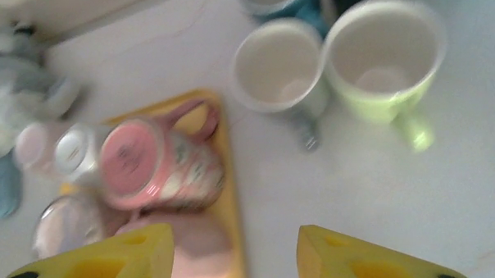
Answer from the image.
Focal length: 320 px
gripper left or right of the handle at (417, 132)?
Left
From the camera's view, to reach the patterned pink mug, which way must the handle travel horizontally?
Left
